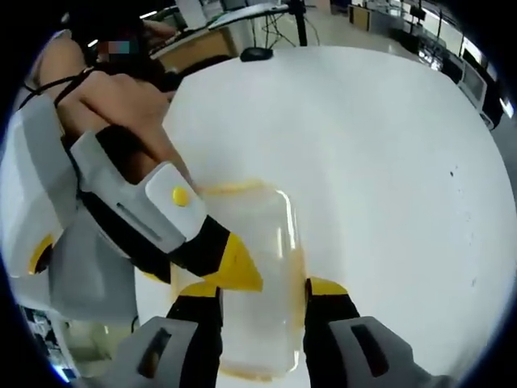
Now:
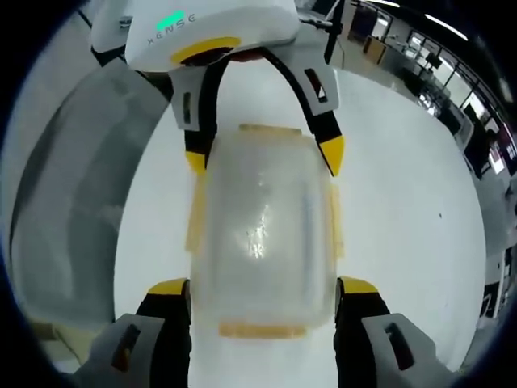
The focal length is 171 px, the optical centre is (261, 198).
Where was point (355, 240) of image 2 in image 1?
[333, 217]
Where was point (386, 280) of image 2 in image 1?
[381, 258]
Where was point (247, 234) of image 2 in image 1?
hidden
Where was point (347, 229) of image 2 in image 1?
[322, 207]
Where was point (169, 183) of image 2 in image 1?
hidden
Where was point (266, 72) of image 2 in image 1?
[236, 75]
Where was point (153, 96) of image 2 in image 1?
hidden
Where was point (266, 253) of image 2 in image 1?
hidden
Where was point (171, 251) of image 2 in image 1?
hidden
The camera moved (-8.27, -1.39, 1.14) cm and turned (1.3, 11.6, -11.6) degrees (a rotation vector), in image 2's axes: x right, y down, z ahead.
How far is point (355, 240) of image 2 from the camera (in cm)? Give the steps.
Same point in image 1: (333, 217)
Lens distortion: too large to triangulate
Estimated depth: about 19.4 cm
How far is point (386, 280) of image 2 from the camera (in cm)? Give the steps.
Same point in image 1: (381, 258)
Lens distortion: too large to triangulate
Estimated depth: about 17.3 cm
